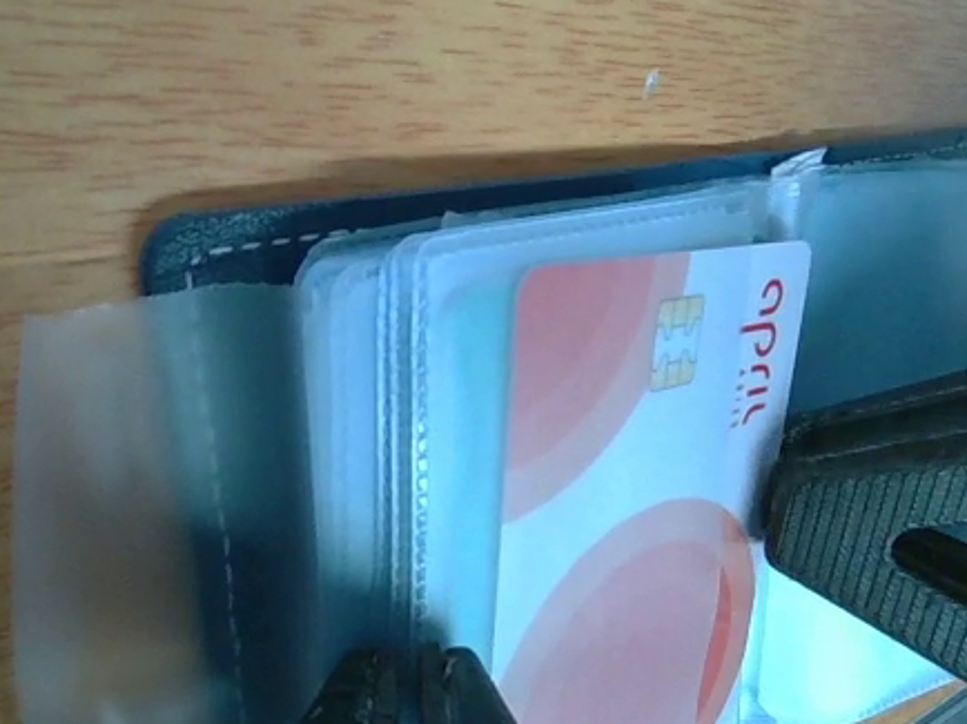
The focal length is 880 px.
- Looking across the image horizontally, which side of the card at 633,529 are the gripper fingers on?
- left
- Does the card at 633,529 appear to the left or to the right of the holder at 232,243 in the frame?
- right
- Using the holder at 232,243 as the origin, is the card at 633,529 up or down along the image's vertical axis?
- down
